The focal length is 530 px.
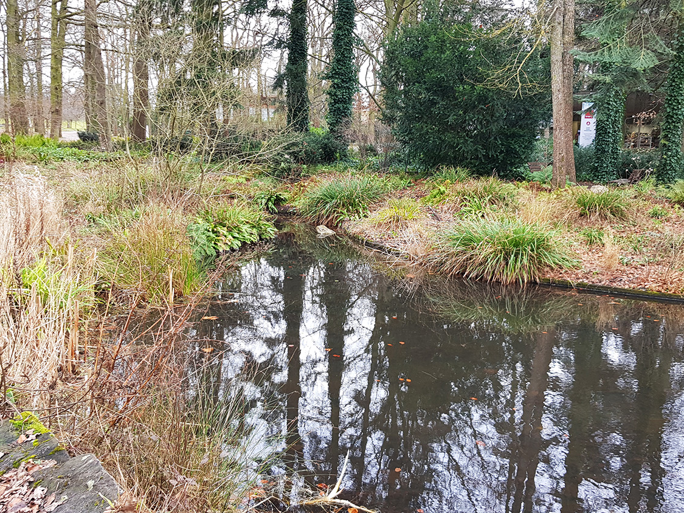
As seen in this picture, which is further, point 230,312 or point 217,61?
point 217,61

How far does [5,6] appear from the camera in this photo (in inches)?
713

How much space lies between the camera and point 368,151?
17571 millimetres

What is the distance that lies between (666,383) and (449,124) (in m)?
10.8

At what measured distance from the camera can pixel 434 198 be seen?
39.9 ft

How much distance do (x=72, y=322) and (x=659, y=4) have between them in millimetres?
16385

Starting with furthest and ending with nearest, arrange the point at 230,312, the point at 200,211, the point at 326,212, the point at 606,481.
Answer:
1. the point at 326,212
2. the point at 200,211
3. the point at 230,312
4. the point at 606,481

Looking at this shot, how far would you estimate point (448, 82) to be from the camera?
13.9 metres

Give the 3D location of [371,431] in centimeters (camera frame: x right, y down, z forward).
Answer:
(22, 125, 382)

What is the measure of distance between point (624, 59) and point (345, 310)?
10873 millimetres

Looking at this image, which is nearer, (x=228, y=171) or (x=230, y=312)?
(x=230, y=312)

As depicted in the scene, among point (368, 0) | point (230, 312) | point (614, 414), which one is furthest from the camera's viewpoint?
point (368, 0)

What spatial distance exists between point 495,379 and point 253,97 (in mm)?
13385

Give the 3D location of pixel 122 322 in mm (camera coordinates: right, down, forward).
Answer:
(-2213, 667, 5509)

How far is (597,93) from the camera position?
617 inches

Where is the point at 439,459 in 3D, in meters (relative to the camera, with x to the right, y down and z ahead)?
(0.64, 1.33, 3.47)

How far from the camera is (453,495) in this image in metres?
3.11

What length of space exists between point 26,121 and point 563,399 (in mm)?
22409

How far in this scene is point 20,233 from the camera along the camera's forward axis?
467 centimetres

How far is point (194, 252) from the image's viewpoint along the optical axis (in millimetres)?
7523

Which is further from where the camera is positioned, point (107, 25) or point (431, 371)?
point (107, 25)

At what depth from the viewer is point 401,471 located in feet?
11.0

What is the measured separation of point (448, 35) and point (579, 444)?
40.7 ft
